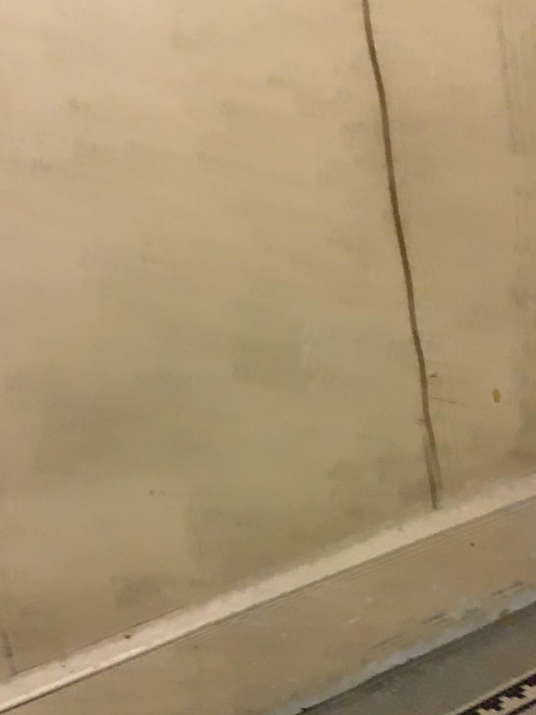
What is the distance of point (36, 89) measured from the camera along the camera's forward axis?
69.5 inches

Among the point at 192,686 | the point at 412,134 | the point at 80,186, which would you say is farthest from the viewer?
the point at 412,134

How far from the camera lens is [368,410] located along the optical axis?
229 centimetres

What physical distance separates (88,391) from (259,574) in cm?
72

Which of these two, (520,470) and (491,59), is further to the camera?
(520,470)

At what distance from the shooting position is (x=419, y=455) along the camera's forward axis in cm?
240

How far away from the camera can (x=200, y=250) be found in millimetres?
1992

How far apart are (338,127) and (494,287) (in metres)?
0.72

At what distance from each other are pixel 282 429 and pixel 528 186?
1096 millimetres

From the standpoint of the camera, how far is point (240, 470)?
2113mm

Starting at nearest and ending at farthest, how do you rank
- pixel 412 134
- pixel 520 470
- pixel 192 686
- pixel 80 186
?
pixel 80 186, pixel 192 686, pixel 412 134, pixel 520 470

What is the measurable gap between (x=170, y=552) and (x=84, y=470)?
1.08 feet

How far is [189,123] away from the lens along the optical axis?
6.37ft

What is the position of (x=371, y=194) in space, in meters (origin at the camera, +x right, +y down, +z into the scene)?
(0.29, -0.45, 2.21)

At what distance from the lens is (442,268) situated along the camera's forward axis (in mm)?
2357

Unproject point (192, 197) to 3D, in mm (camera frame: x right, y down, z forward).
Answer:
(-186, -392, 1968)

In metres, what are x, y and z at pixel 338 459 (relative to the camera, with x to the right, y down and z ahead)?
(0.20, 0.29, 2.26)

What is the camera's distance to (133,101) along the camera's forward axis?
6.14 ft

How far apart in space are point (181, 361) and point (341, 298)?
0.50 m

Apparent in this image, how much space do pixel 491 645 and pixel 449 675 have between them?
19 cm

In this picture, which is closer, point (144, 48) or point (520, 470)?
point (144, 48)

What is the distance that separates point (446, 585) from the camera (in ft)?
7.95

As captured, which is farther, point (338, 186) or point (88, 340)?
point (338, 186)
